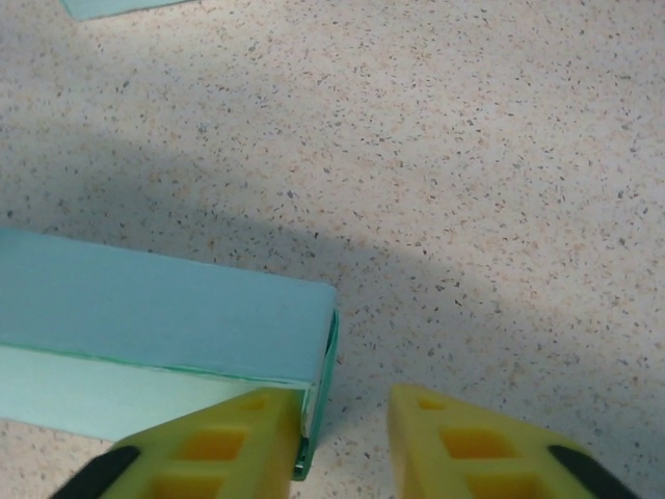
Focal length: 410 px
What's the depth of the box at (156, 327) in this frame?
A. 9.0 cm
B. 15.7 cm
C. 5.1 cm
D. 27.5 cm
A. 9.0 cm

What's the depth of point (396, 242) in this frame?
A. 47.8 cm
B. 102.0 cm
C. 22.4 cm
D. 217.7 cm
C. 22.4 cm

What's the depth of point (404, 106) in this frame?
A. 14.3 cm
B. 47.6 cm
C. 26.0 cm
C. 26.0 cm

What's the depth of point (644, 69) in this frame?
A. 27.9 cm
B. 52.5 cm
A. 27.9 cm

What's the depth of point (464, 158) in this frame?
A. 60.2 cm
B. 94.0 cm
C. 38.5 cm
D. 24.7 cm
D. 24.7 cm

What's the depth of point (509, 150) in this frame?
A. 78.9 cm
B. 25.0 cm
C. 44.4 cm
B. 25.0 cm

Could you estimate how far point (270, 197) is from the camera?
A. 38.3 cm
B. 14.1 cm
C. 8.5 cm
D. 23.2 cm
D. 23.2 cm

How far from the camera would you say point (307, 77) is?
A. 13.9 cm
B. 26.7 cm
B. 26.7 cm

